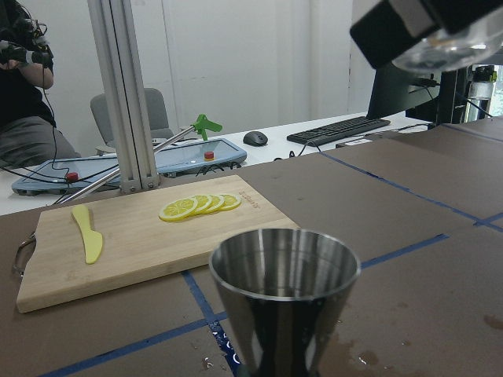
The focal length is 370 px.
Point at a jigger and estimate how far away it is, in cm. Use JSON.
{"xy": [285, 280], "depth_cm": 17.2}
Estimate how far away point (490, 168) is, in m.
0.693
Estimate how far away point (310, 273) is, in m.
0.169
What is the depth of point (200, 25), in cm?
248.3
